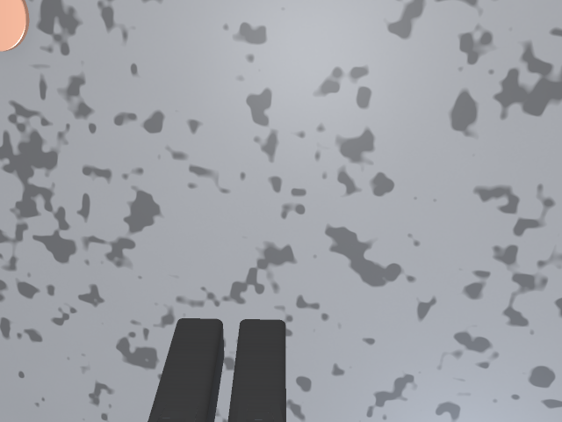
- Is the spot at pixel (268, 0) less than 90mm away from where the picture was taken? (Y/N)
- N
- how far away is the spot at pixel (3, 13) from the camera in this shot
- ~164mm
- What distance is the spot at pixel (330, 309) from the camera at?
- ~177mm
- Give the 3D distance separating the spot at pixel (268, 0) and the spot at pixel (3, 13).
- ~84mm
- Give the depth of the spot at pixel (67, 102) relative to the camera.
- ~171mm
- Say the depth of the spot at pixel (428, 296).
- ~170mm
